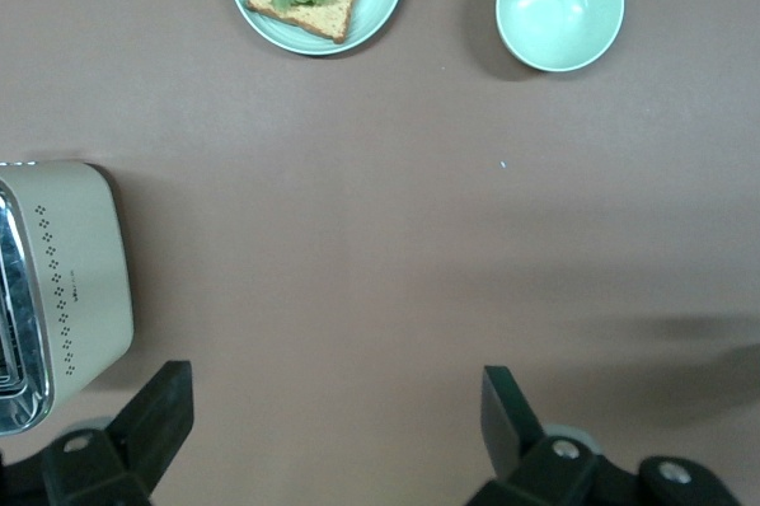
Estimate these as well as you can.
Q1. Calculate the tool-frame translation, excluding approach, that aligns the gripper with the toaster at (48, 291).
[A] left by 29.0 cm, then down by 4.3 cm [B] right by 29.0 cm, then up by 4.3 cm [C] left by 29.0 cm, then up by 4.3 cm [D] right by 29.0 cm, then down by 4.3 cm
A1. [A]

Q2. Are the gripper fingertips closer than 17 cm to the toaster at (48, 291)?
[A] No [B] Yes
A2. [A]

